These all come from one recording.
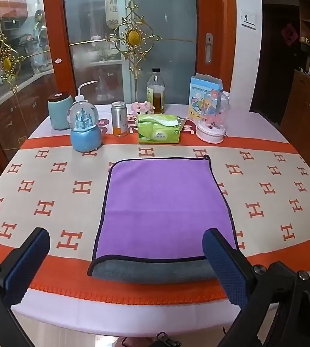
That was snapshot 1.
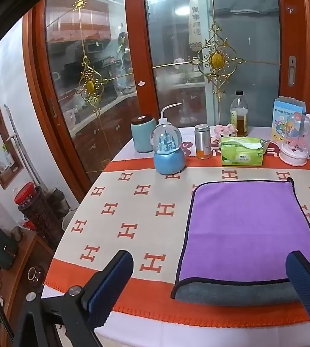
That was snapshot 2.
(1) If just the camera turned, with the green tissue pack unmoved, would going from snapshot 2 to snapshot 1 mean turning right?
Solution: yes
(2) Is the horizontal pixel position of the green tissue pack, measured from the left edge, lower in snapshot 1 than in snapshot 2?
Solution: yes
